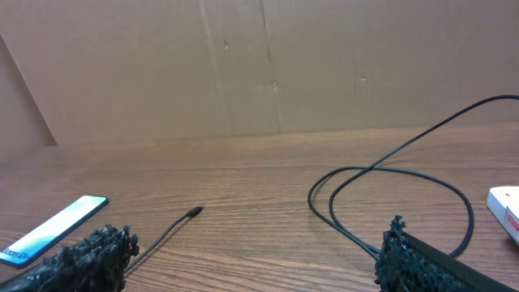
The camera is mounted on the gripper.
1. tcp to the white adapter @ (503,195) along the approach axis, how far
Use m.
The white adapter @ (503,195): 0.185 metres.
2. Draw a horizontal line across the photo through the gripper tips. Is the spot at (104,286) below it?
Yes.
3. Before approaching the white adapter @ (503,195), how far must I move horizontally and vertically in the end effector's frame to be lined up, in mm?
It's 289 millimetres to the right and 111 millimetres down.
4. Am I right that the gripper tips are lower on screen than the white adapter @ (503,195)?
Yes.
